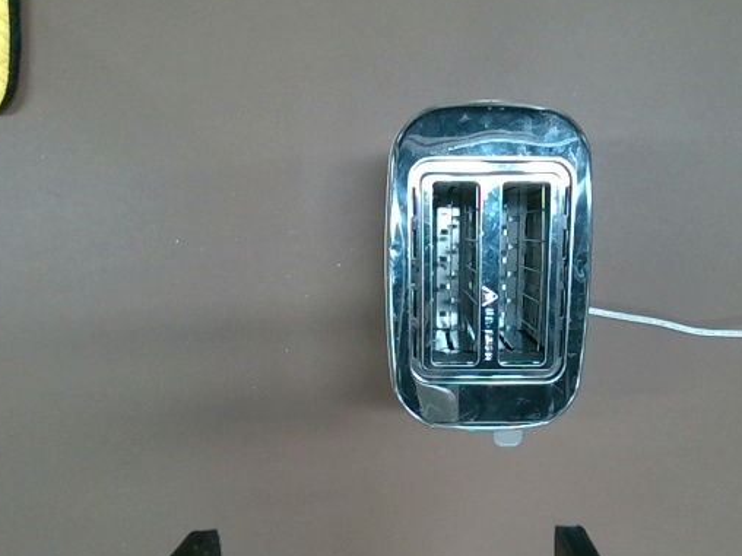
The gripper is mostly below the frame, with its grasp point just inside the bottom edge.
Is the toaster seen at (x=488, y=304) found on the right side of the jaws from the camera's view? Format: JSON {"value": true}
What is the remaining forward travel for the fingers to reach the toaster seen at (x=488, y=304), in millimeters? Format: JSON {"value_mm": 273}
